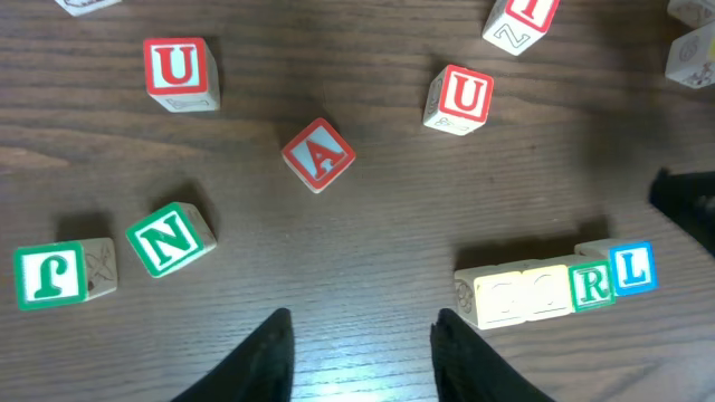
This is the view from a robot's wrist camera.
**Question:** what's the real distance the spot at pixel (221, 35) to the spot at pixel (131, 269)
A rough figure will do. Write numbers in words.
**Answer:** Fifteen centimetres

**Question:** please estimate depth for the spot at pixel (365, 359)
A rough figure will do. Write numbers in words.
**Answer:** Twenty-two centimetres

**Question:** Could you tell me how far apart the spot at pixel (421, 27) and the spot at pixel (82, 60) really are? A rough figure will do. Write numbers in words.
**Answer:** Twenty-one centimetres

